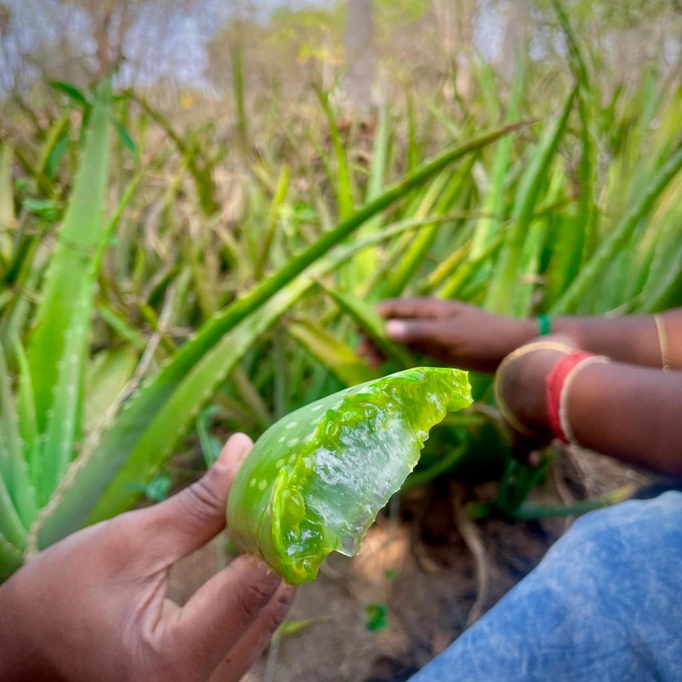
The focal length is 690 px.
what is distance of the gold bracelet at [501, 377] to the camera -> 48.4 cm
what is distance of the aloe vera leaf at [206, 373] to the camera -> 43.2 cm
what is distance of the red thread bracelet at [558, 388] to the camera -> 42.6 cm
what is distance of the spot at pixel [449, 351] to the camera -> 52.0 cm
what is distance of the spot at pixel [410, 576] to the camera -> 54.2 cm
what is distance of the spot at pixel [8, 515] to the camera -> 38.1 cm
